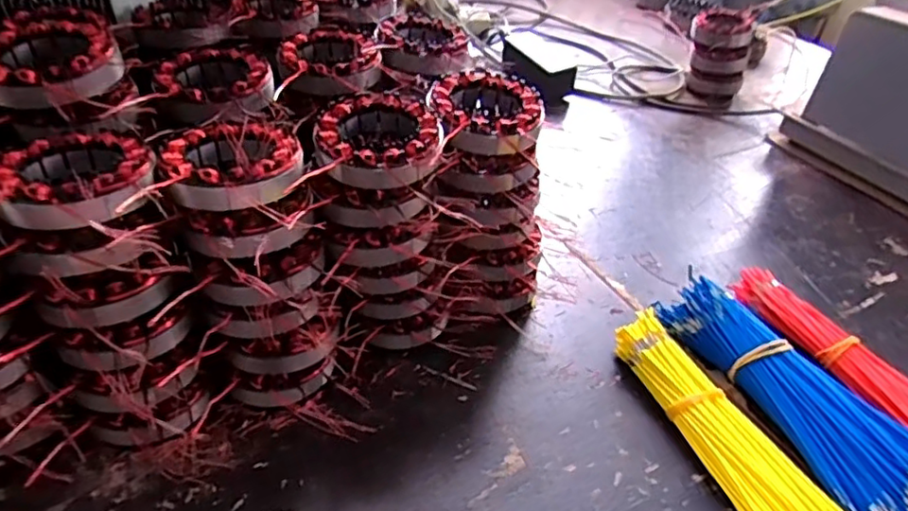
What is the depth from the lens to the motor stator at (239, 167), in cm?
41.1
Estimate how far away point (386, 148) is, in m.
0.42
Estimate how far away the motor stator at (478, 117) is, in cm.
47.7
